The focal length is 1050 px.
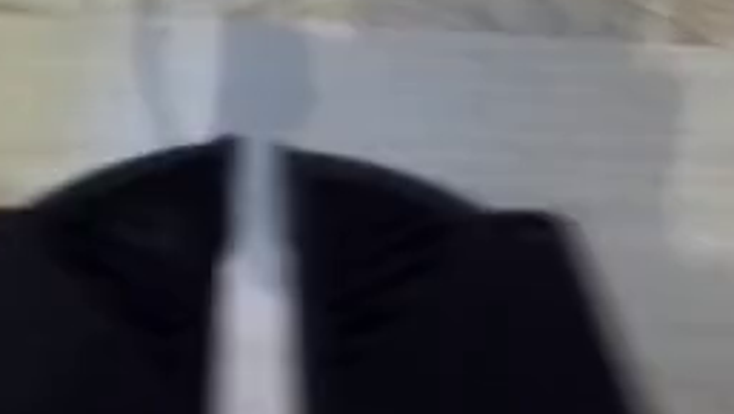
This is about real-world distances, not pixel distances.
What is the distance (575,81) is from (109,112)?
125 millimetres

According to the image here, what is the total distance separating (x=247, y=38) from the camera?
27.5 centimetres

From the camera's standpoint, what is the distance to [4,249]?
0.157m

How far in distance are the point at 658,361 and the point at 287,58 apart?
0.130m

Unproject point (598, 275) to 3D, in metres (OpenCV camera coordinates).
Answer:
(0.061, 0.018, 0.294)

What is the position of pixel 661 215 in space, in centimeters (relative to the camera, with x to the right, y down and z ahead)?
(7.6, 0.1, 28.8)

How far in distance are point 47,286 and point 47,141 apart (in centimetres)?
14.6

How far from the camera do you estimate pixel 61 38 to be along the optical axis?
0.906 feet

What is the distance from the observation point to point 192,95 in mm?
281

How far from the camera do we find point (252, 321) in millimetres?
299

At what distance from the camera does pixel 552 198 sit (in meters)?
0.287

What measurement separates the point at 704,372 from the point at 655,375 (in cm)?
1.3

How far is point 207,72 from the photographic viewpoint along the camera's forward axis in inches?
10.96

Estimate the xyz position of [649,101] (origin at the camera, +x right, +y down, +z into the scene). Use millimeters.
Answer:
(72, -28, 278)

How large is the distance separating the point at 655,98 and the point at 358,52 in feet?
0.252

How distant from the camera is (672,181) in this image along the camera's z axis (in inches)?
11.21

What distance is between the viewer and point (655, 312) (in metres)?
0.297
